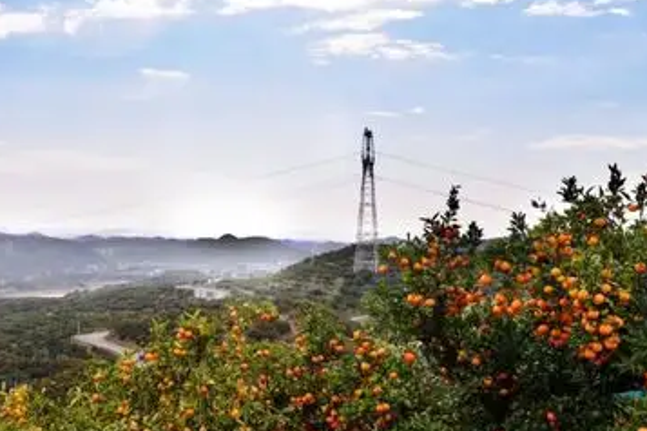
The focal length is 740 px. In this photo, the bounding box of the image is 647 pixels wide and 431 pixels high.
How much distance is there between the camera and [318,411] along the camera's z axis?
34.6ft

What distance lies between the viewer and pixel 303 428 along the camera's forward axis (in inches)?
411

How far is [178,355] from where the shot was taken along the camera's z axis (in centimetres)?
990

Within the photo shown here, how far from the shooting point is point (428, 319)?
34.4 ft

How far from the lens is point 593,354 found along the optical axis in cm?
894

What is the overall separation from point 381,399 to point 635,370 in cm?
317

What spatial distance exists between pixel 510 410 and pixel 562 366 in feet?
3.85

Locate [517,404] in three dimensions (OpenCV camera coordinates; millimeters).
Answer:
(2700, 2646, 10316)

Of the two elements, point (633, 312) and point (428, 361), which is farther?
point (428, 361)

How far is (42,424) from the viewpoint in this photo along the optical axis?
945cm

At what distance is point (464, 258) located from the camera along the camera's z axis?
10.5 metres

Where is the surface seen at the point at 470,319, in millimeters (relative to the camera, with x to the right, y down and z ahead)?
(2066, 1476, 10431)

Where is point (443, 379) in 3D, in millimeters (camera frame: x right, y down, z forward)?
(1736, 2390, 10749)

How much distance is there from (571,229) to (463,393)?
277cm

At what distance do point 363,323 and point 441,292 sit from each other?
1596 mm

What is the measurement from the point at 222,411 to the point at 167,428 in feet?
2.27

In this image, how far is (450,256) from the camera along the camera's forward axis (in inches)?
414

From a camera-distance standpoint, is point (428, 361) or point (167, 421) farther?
point (428, 361)

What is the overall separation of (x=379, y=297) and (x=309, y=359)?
1356mm

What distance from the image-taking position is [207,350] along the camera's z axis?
10.1 metres
